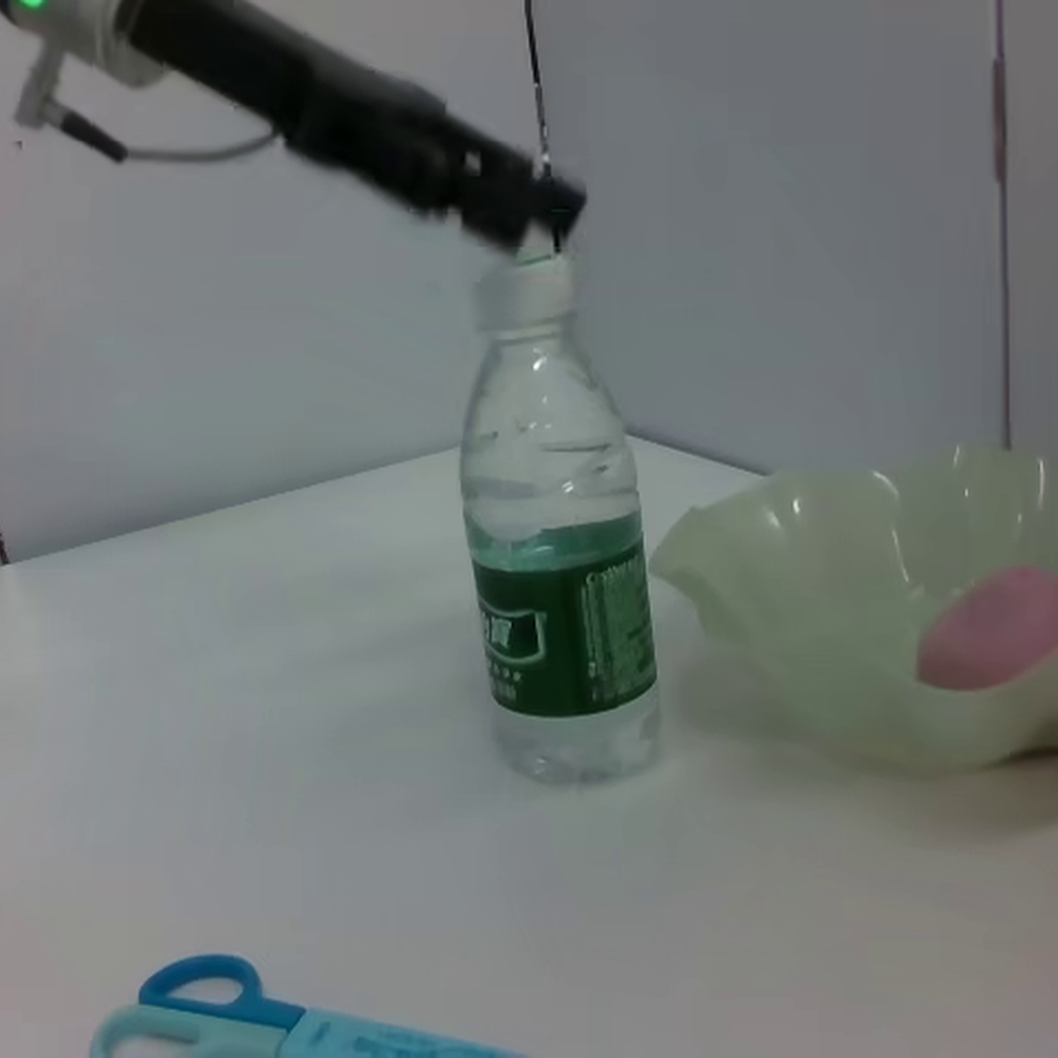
[request] Is the bottle narrow enough to be grasped by fingers that can open only to 13 cm?
a) No
b) Yes
[reply] b
[request] In relation to the scissors, is the bottle right or left in the image?
a) right
b) left
[reply] a
[request] To head to the pale green fruit plate at (825,574), should the scissors move down or up in the image?
a) up
b) down
[reply] a
[request] Can you tell me if the pale green fruit plate at (825,574) is right or left of the scissors in this shot?
a) right
b) left
[reply] a
